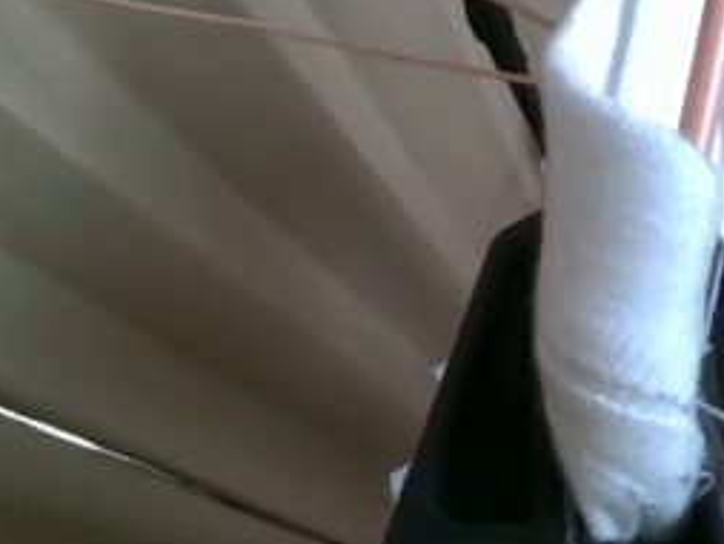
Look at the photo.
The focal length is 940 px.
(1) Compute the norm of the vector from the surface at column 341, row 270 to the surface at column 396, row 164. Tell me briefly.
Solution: Estimated: 0.15 metres.
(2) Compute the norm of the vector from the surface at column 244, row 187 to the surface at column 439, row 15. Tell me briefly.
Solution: Estimated: 0.37 metres.
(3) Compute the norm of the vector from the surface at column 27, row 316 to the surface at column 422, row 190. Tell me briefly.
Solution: Estimated: 0.57 metres.
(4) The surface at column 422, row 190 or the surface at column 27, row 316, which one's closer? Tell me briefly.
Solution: The surface at column 27, row 316, I think.
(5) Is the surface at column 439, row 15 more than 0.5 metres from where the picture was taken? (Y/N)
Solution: Y
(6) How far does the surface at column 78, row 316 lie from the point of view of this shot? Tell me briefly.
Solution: Depth: 0.91 metres.
